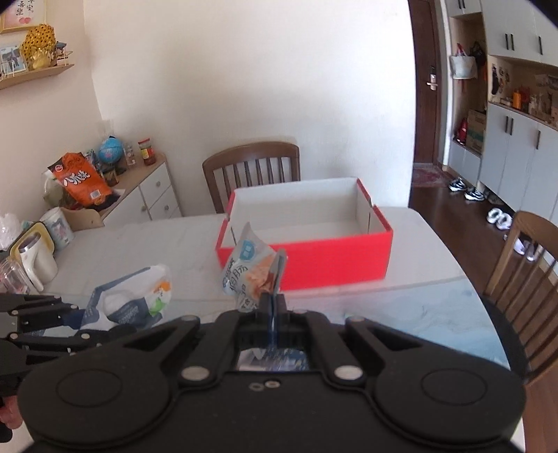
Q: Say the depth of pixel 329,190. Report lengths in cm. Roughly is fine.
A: It's about 56 cm away.
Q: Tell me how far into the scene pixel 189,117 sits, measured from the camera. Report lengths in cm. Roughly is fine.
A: Pixel 189,117 sits about 113 cm away.
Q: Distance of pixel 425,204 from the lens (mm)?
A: Maybe 2037 mm.
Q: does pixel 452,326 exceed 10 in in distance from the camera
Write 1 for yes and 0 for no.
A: 1
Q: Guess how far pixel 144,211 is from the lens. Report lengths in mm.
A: Its depth is about 1048 mm.
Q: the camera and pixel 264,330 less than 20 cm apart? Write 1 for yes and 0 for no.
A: 1
